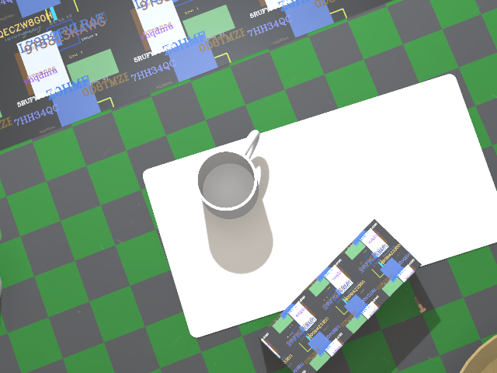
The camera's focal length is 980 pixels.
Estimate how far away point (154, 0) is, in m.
1.897
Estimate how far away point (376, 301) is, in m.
1.082
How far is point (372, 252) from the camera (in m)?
1.090
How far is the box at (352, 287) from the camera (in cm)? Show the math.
Physical size ≈ 18.4 cm
Opposite edges: (281, 360), (398, 241)
Size in the image = √((398 − 281)² + (360 − 241)²) = 167 px
Distance = focal length × physical size ÷ size in the image = 980 × 18.4 ÷ 167 = 108.0 cm
